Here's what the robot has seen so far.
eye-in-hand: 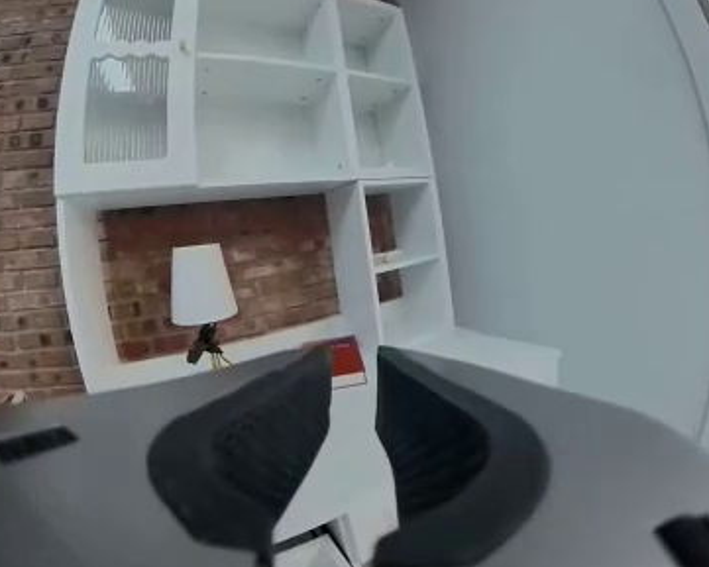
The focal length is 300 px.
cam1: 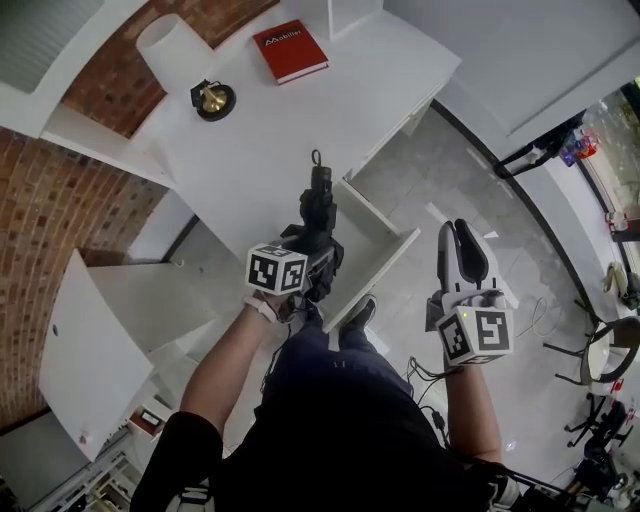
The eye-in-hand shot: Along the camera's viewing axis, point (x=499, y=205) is 101.8 cm out.
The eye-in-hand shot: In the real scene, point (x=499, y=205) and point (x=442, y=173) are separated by 30.9 cm, point to point.
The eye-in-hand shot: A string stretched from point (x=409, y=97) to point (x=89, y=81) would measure 93.1 cm.
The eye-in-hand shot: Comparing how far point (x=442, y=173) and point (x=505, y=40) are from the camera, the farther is point (x=442, y=173).
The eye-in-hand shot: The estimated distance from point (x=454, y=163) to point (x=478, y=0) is 69.5 cm.
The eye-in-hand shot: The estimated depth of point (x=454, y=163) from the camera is 113.5 cm.
